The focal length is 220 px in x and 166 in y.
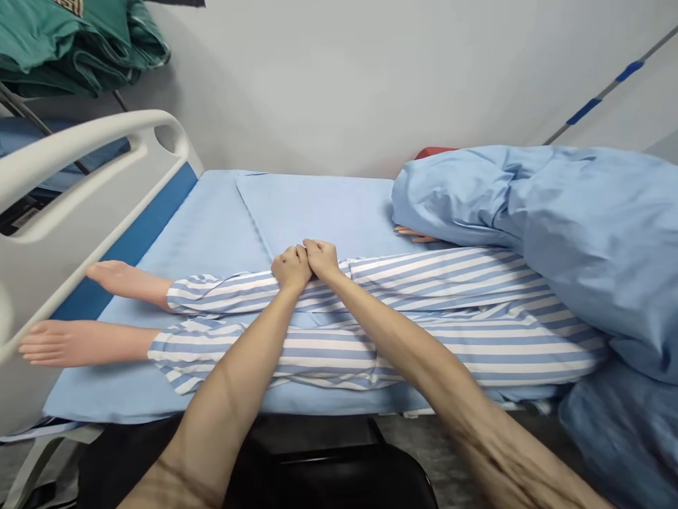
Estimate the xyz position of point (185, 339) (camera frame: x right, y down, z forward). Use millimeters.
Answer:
(-246, 177, 323)

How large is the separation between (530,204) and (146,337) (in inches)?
27.21

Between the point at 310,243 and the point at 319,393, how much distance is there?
33.2cm

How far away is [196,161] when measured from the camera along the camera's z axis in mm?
728

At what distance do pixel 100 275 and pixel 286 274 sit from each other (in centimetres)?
27.2

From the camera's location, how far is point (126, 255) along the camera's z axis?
42.8 centimetres

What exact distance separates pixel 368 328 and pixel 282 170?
46.29 inches

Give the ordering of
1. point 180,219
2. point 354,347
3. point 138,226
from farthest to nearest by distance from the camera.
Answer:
point 180,219 > point 138,226 > point 354,347

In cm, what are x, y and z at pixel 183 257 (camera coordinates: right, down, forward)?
(-37.9, 0.8, 49.4)

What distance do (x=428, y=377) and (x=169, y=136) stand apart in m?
0.895

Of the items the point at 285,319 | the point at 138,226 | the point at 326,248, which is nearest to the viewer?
the point at 285,319

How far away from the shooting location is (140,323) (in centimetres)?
38.6

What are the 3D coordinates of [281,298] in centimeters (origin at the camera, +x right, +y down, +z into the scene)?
(-9.2, 9.0, 33.5)

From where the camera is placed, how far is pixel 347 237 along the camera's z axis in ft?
2.103

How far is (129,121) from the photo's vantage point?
42.4 centimetres

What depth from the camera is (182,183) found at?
63.9 centimetres

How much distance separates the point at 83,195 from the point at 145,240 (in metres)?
0.178

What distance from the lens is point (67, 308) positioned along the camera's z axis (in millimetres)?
315

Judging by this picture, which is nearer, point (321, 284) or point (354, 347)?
point (354, 347)

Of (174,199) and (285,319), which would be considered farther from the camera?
(174,199)

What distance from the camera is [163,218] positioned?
55.4cm

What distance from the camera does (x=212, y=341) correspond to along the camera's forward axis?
32.8 cm
